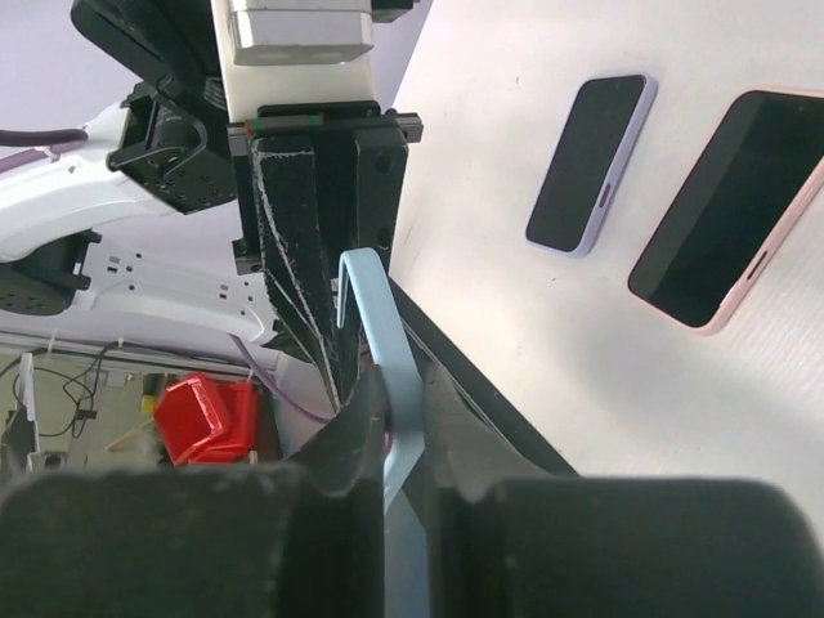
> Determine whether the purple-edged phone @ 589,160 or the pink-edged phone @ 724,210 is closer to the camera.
the pink-edged phone
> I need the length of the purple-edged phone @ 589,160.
Best guess, 5.7 in.
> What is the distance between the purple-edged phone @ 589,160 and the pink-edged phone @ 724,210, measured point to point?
My estimate is 5.0 in.
